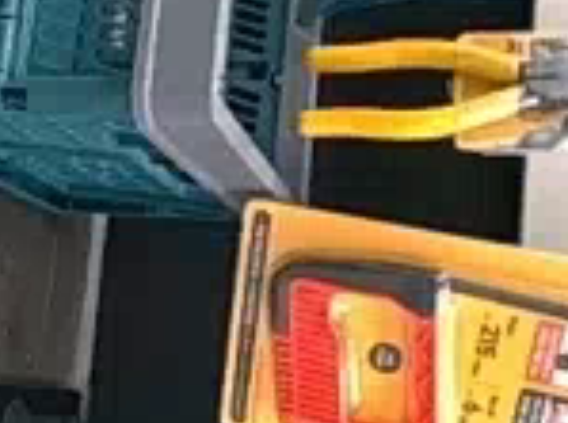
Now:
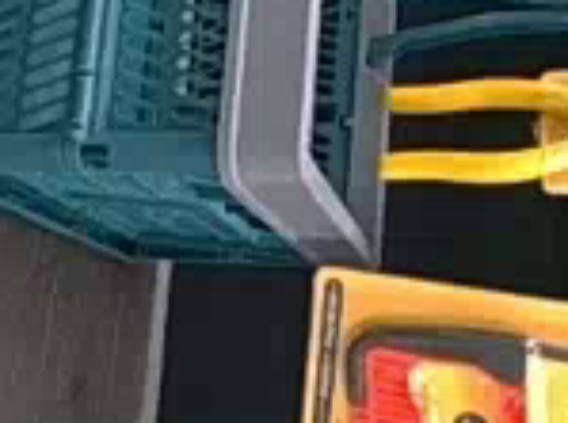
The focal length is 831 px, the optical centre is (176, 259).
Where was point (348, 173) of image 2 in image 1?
[276, 129]
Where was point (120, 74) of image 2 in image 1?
[41, 19]
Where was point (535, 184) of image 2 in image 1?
[449, 141]
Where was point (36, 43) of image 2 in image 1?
out of view
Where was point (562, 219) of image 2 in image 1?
[481, 178]
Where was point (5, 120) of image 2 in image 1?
out of view
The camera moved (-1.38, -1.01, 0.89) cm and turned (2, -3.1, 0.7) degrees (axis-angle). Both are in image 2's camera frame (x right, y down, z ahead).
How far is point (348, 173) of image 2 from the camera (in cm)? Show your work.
In image 1: (276, 129)
Lens distortion: small
Without the rotation = (276, 129) rotated by (-2, 3.1, -0.7) degrees = (320, 156)
Disparity in x = 320 - 348 = -28 px
Pixels from centre = 320 - 176 = 144 px
Depth = (focal length * move right - pixels from centre * move ahead) / disparity = (831 * (-1.38) - 144 * 0.89) / (-28) = (-1146.78 - 128.16) / (-28) = -1274.94 / (-28) = 45.5 cm
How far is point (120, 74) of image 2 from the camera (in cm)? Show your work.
In image 1: (41, 19)
Lens distortion: small
Without the rotation = (41, 19) rotated by (-2, 3.1, -0.7) degrees = (85, 53)
Disparity in x = 85 - 120 = -35 px
Pixels from centre = 85 - 176 = -91 px
Depth = (focal length * move right - pixels from centre * move ahead) / disparity = (831 * (-1.38) - (-91) * 0.89) / (-35) = (-1146.78 - (-80.99)) / (-35) = -1065.79 / (-35) = 30.5 cm
